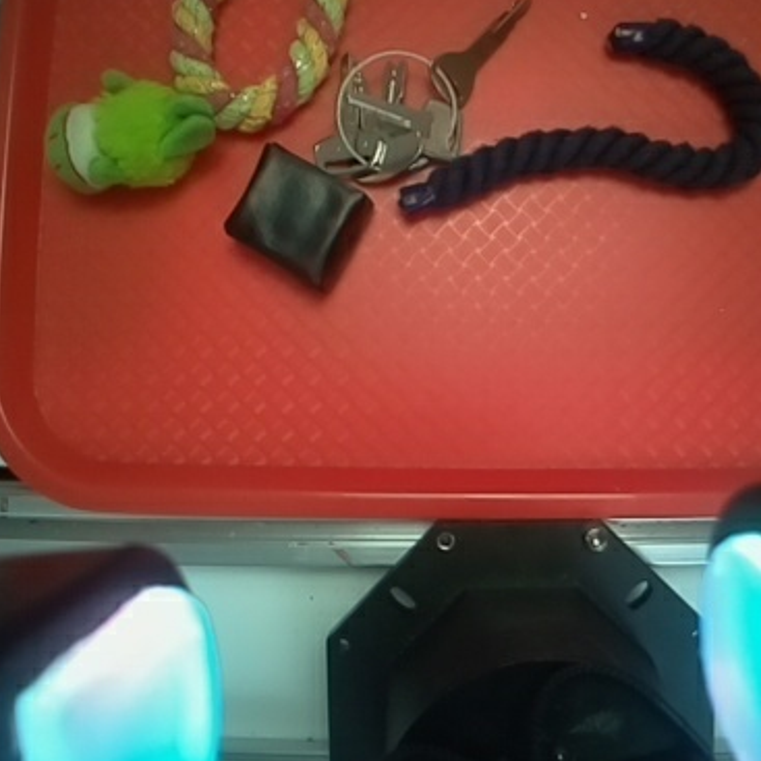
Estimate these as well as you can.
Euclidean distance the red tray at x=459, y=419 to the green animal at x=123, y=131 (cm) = 17.6
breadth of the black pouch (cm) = 4.6
